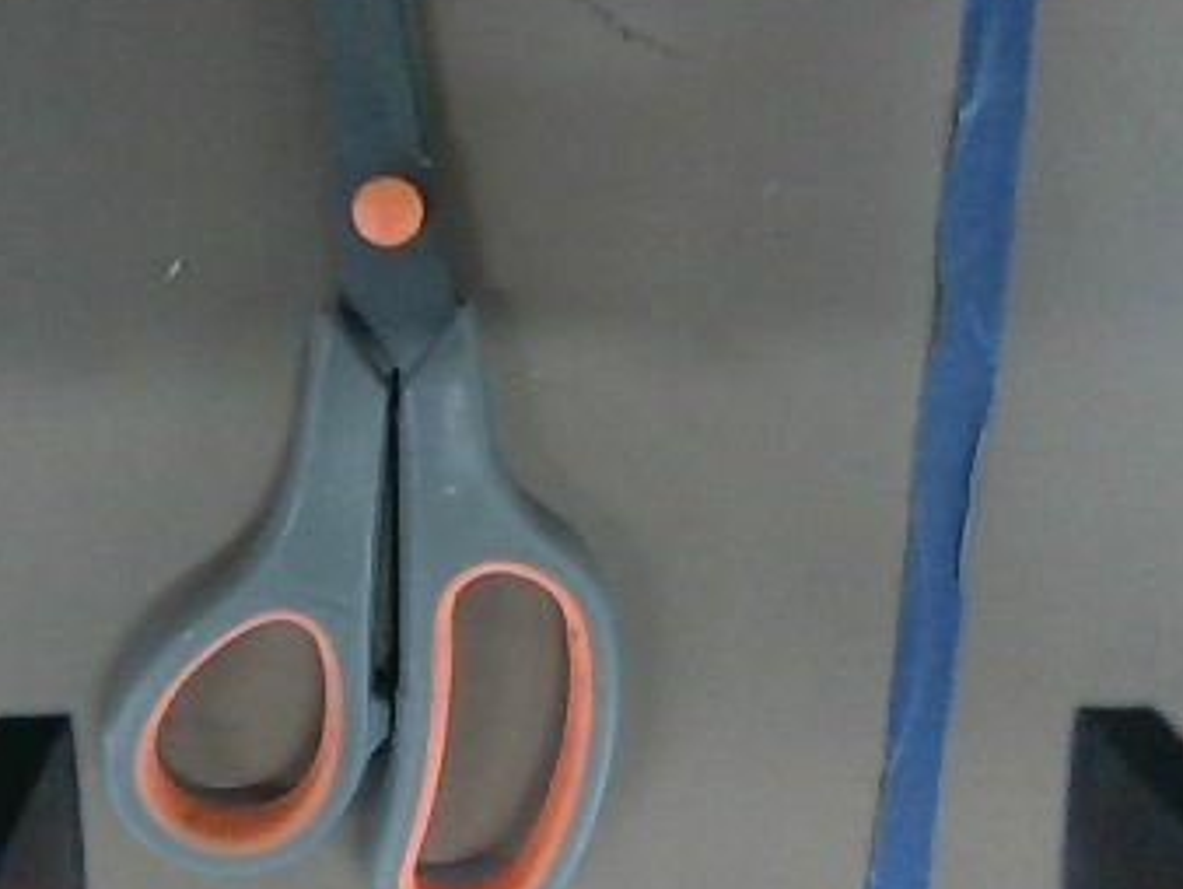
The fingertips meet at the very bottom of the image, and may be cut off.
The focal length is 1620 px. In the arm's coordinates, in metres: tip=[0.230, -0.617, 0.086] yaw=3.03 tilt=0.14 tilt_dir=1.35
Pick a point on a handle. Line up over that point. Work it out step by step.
Handle: at (306, 565)
Going straight down, the gripper lands at: (529, 550)
Offset right in the image ≈ -0.032 m
Offset up in the image ≈ -0.003 m
Image right, in the arm's axes = (cos(yaw), sin(yaw)) = (cos(3.03), sin(3.03)) = (-0.994, 0.111)
Image up, in the arm's axes = (-sin(yaw), cos(yaw)) = (-0.111, -0.994)
Move = offset right × image right + offset up × image up = -0.032 × (-0.994, 0.111) + (-0.003) × (-0.111, -0.994) = (0.032, -0.001) m
Goal = tip + move = (0.230, -0.617) + (0.032, -0.001) = (0.262, -0.618) m
Length of the move = √(0.032² + (-0.001)²) = 0.032 m
Already lined up (within 0.02 m)? 0.032 ≥ 0.02, so no
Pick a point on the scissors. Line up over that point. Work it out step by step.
Scissors: at (400, 491)
Going straight down, the gripper lands at: (529, 550)
Offset right in the image ≈ -0.018 m
Offset up in the image ≈ 0.008 m
Image right, in the arm's axes = (cos(yaw), sin(yaw)) = (cos(3.03), sin(3.03)) = (-0.994, 0.111)
Image up, in the arm's axes = (-sin(yaw), cos(yaw)) = (-0.111, -0.994)
Move = offset right × image right + offset up × image up = -0.018 × (-0.994, 0.111) + 0.008 × (-0.111, -0.994) = (0.017, -0.010) m
Goal = tip + move = (0.230, -0.617) + (0.017, -0.010) = (0.247, -0.627) m
Length of the move = √(0.017² + (-0.010)²) = 0.01972 m
Already lined up (within 0.02 m)? 0.01972 < 0.02, so yes
